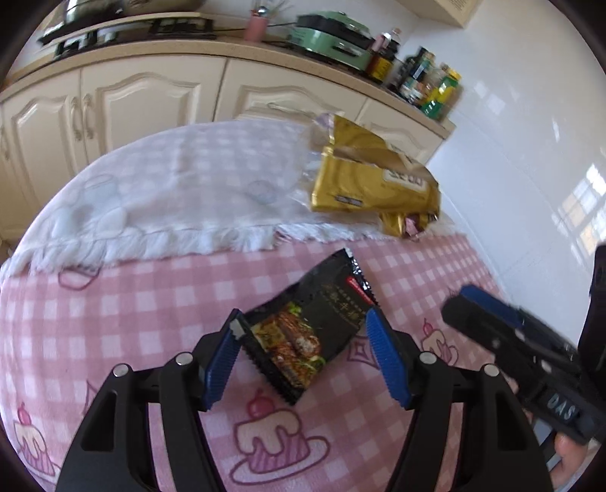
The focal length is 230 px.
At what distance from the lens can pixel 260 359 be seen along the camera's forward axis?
10.4cm

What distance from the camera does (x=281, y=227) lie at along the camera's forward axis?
6.84 inches

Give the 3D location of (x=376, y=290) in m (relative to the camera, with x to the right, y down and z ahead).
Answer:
(0.056, 0.029, 0.176)

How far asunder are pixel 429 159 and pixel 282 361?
1.004 m

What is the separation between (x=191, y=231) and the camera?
0.142m

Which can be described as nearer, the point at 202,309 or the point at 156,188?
the point at 202,309

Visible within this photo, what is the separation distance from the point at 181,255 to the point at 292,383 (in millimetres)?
100

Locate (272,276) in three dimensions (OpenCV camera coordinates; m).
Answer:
(-0.021, 0.015, 0.149)

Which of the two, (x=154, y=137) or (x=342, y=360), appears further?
(x=154, y=137)

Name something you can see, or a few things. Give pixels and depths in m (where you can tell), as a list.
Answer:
- pink checked tablecloth [113,310]: 0.094 m
- white tiled wall [530,159]
- torn gold bag [374,177]: 0.166 m
- white fringed cloth [170,197]: 0.151 m
- black snack wrapper [314,325]: 0.126 m

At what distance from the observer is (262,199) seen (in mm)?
185

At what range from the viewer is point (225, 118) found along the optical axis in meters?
0.523

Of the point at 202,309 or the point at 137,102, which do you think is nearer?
the point at 202,309

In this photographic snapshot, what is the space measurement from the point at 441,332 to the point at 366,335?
0.087 metres

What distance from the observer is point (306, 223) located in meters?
0.185

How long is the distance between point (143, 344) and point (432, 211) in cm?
22.0

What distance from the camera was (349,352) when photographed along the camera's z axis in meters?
0.136

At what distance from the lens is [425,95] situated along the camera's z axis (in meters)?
0.654
